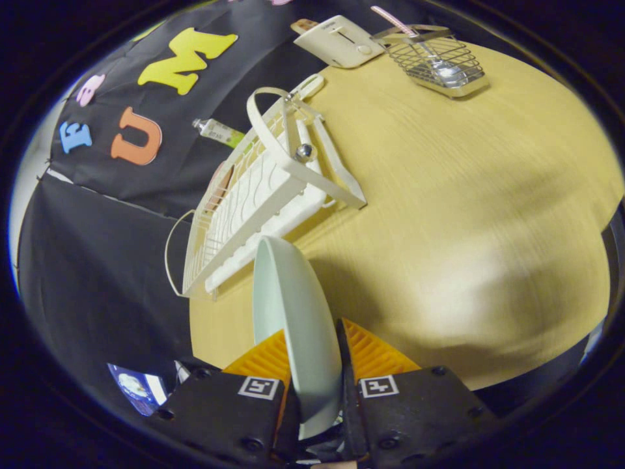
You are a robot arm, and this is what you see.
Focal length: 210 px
distance camera the wooden table @ (453, 215)
[centimeters]
roughly 12.2 cm
What depth would a depth sensor at the camera report for the spot at (250, 359) in centimeters?
roughly 8.4 cm
camera to the pale plate @ (295, 312) distance pls
[centimeters]
roughly 9.2 cm
Pick the nearer of the spot at (288, 283) and the spot at (180, 286).
the spot at (288, 283)
Report the depth value at the spot at (362, 309). [centimeters]
roughly 14.9 cm
what's the real distance the spot at (430, 304) to the wooden table @ (453, 215)
[centimeters]
roughly 7.2 cm
Please estimate how far the pale plate @ (295, 312) lies from the spot at (250, 359). [centimeters]
roughly 3.9 cm
